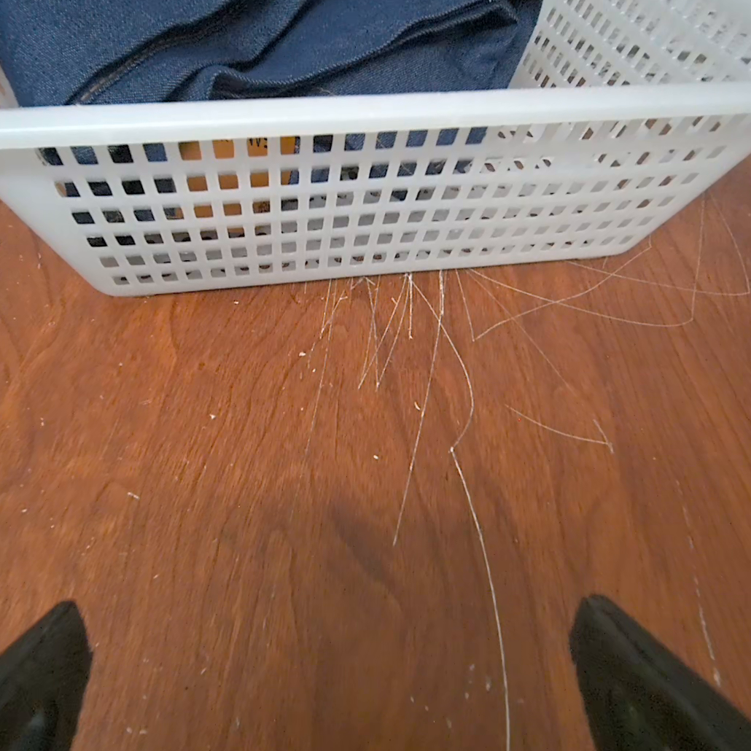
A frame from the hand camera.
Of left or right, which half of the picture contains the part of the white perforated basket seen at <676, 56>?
Right.
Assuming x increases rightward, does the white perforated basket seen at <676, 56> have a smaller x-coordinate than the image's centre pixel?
No.
